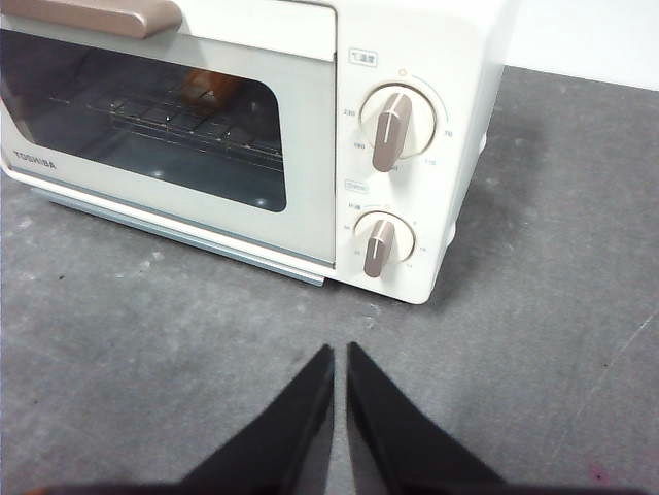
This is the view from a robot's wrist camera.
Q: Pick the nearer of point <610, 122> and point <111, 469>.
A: point <111, 469>
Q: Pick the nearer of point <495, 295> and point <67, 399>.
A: point <67, 399>
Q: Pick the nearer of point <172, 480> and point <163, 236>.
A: point <172, 480>
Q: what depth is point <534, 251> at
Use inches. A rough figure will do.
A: around 15in
